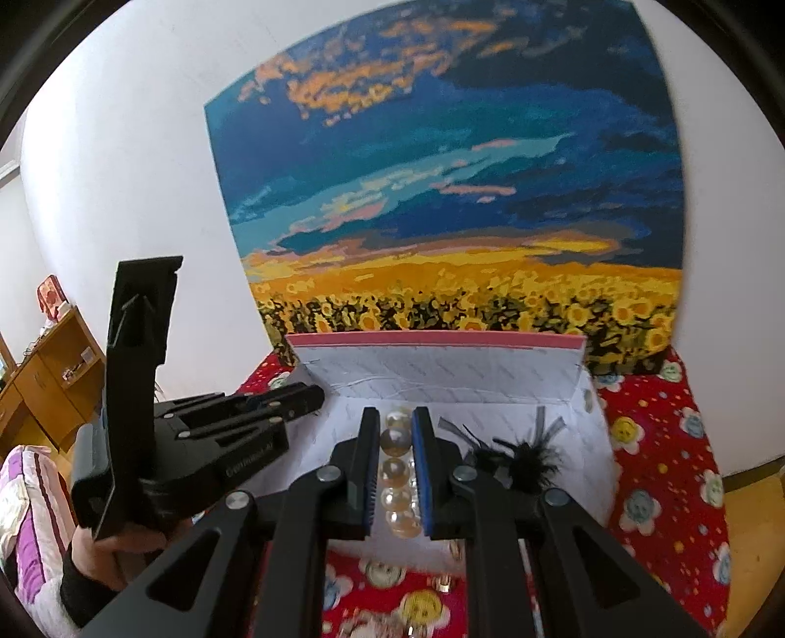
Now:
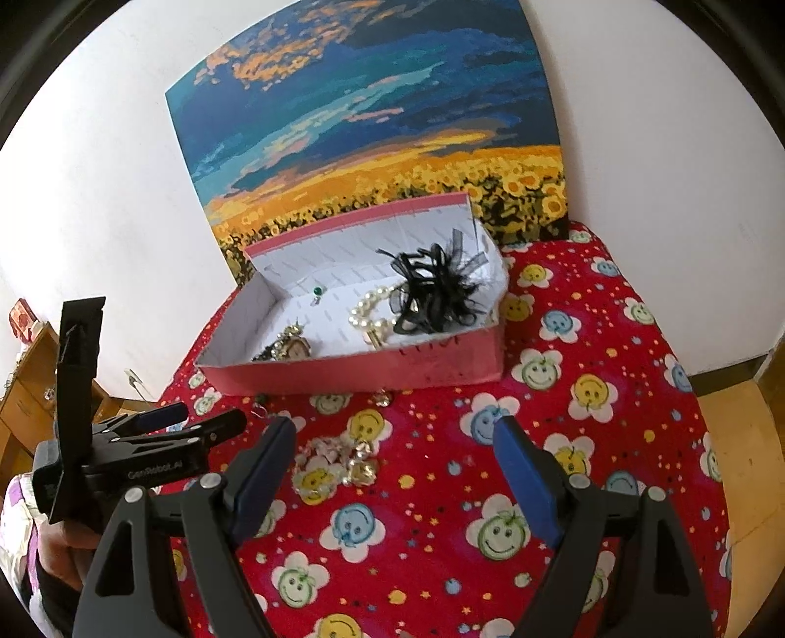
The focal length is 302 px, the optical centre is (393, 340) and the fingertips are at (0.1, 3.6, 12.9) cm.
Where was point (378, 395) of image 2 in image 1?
[438, 577]
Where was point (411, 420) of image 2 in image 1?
[473, 613]
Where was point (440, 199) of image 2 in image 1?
[549, 338]
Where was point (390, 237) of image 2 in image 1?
[475, 366]
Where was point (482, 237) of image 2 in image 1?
[584, 391]
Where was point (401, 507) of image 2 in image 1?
out of view
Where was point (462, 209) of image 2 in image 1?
[573, 355]
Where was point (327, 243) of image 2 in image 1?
[393, 355]
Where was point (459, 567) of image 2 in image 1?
out of view
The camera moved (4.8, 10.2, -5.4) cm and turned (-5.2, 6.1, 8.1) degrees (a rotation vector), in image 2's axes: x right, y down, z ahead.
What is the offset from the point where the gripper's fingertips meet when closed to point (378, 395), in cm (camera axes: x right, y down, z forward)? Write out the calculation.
In image 1: (438, 577)
Lens distortion: too large to triangulate
Depth ~ 23.2 cm
Right of the camera = (x - centre x) * depth / focal length = (378 - 393) * 23.2 / 302 = -1.2 cm
Down from the camera = (y - centre y) * depth / focal length = (395 - 340) * 23.2 / 302 = 4.2 cm
From the fingertips = (right, down, depth) - fingertips = (-1.2, 4.2, 23.2) - (0.1, 3.6, 12.9) = (-1.3, 0.6, 10.3) cm
Between the fingers? no
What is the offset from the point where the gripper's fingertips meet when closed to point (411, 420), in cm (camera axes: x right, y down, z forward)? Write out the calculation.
In image 1: (473, 613)
Lens distortion: too large to triangulate
Depth ~ 20.8 cm
Right of the camera ~ 1.3 cm
Down from the camera ~ 5.7 cm
From the fingertips = (right, down, depth) - fingertips = (1.3, 5.7, 20.8) - (0.1, 3.6, 12.9) = (1.2, 2.1, 7.9) cm
Between the fingers? no
